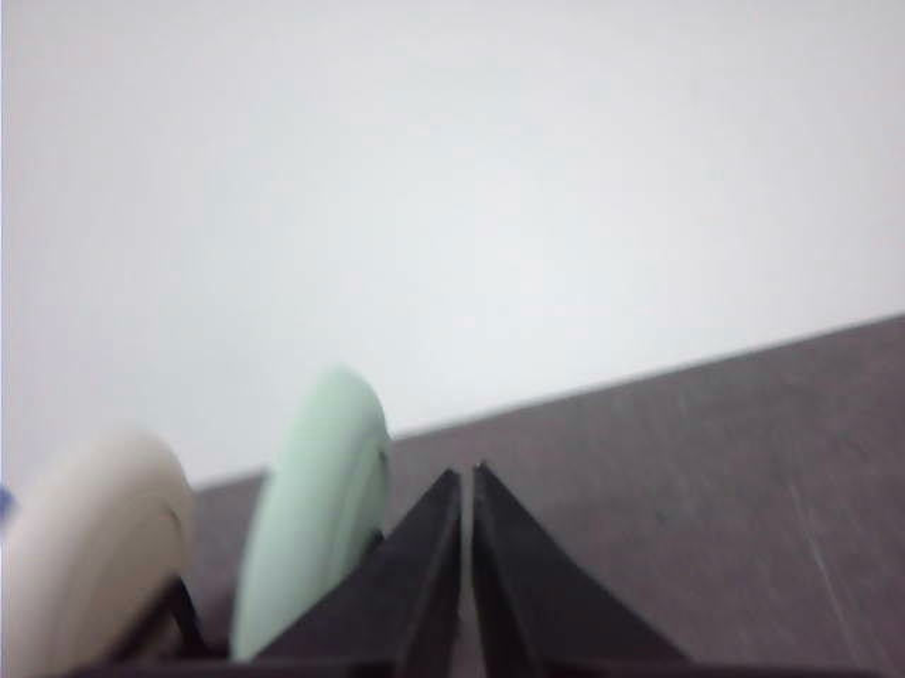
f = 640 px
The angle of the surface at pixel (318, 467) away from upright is 18°.
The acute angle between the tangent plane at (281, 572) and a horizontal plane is 83°.
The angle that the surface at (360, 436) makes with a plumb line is 8°.
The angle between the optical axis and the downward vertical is 77°.
